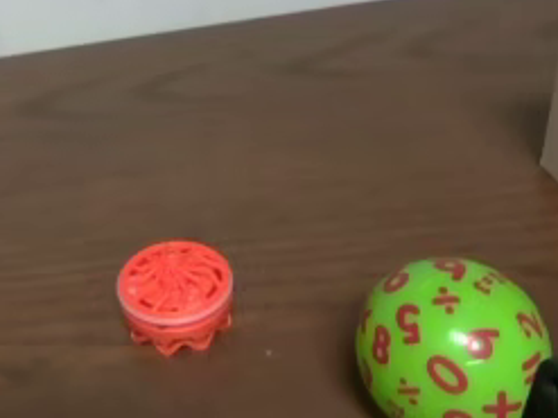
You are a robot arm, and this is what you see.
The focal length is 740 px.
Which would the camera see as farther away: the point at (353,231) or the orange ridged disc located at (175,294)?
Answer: the point at (353,231)
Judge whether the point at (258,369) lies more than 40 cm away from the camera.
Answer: no
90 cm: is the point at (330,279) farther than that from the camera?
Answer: no
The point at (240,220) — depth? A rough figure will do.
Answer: 40 cm
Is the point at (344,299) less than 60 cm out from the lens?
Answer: yes
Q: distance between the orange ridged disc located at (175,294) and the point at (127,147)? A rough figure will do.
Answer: 16 cm
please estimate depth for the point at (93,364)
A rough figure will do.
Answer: 32 cm
